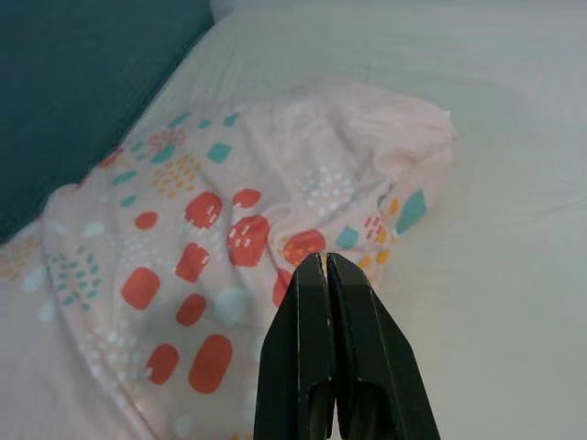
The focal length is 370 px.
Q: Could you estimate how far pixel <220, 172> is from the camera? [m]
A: That's 0.340 m.
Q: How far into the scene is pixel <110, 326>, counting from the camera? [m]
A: That's 0.268 m.
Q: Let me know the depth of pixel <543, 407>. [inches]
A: It's roughly 11.4 in from the lens.
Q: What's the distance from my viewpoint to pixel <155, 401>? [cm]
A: It's roughly 24.2 cm from the lens.
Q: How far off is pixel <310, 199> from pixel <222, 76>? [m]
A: Looks like 0.433 m.
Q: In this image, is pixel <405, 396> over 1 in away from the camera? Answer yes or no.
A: yes
